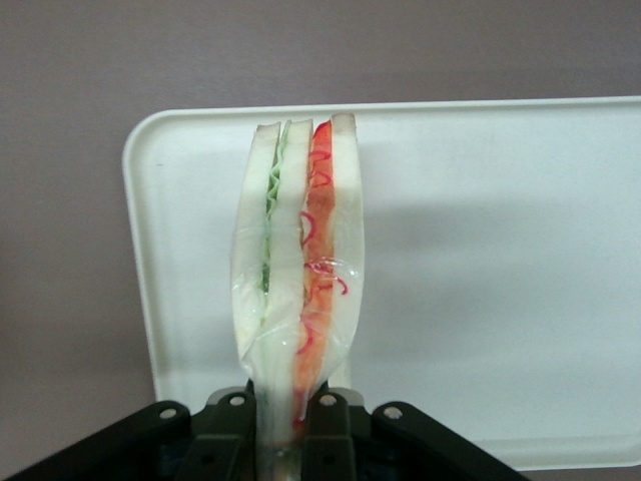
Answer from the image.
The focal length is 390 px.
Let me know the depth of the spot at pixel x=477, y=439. 11.7 in
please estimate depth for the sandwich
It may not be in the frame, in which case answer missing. 5.3 in
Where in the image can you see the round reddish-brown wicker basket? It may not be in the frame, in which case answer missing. missing
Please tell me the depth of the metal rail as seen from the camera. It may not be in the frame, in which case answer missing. missing
